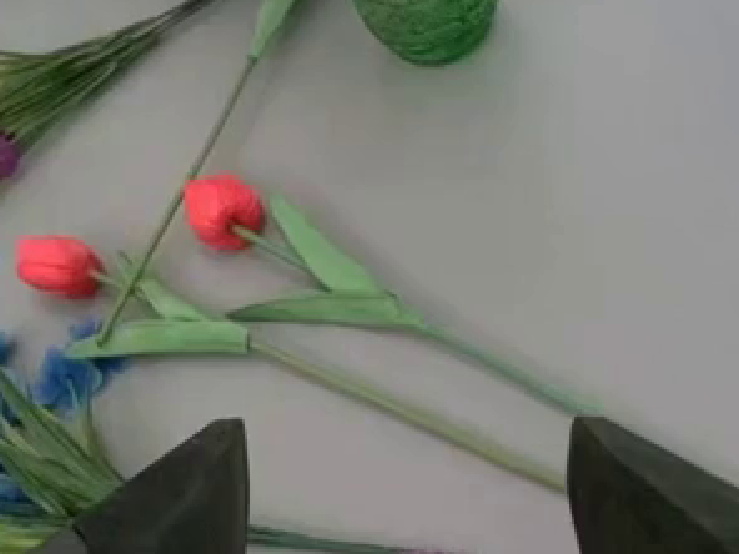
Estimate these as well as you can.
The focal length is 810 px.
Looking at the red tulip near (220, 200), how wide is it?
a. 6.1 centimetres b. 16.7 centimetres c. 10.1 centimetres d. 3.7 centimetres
d
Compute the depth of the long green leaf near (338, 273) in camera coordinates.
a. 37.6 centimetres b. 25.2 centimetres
a
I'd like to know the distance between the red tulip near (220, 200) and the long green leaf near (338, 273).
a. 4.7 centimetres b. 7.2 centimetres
b
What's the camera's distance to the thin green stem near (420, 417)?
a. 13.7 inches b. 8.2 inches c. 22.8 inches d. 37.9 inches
a
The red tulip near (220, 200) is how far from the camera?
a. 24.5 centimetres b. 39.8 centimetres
b
